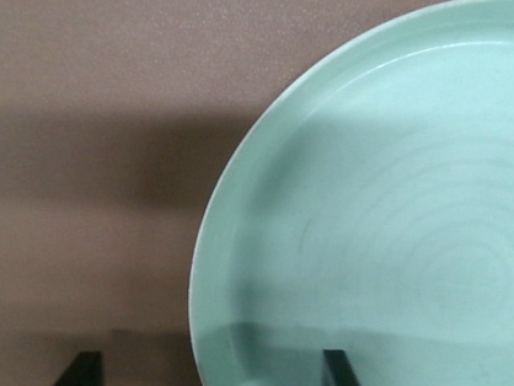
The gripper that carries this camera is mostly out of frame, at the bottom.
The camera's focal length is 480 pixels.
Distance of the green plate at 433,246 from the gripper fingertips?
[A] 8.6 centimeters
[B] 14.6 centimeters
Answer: A
